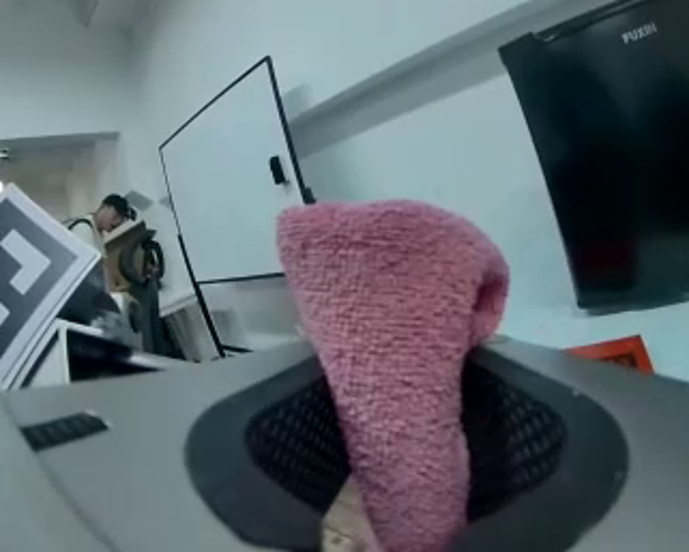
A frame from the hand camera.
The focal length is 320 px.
Which of these two is further from the camera: the cloth seen at (391, 333), the spot at pixel (299, 123)?
=> the spot at pixel (299, 123)
Out of the spot at pixel (402, 129) and the spot at pixel (267, 222), which is closer in?
=> the spot at pixel (402, 129)
Find the distance between the spot at pixel (380, 467) and the camera.
=> about 8.7 cm
distance camera the spot at pixel (260, 241)
=> about 146.0 cm
